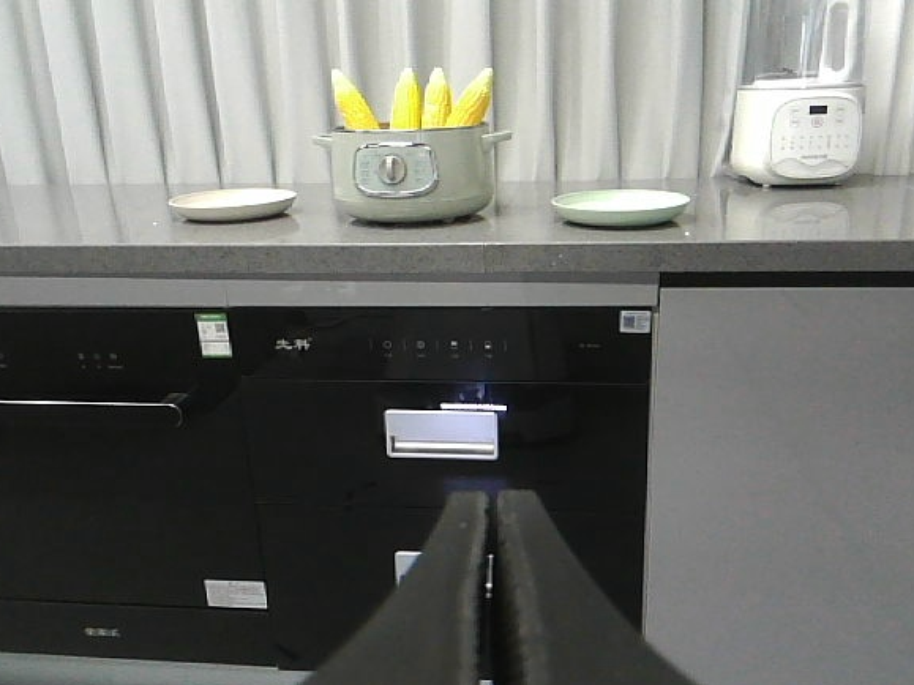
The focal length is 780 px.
In a copy of this image mirrored left-to-right, is the white blender to the right or left of the corn? Answer: left
Trading the positions of the corn and the white blender, which of them, the corn or the white blender, moves to the right? Answer: the corn
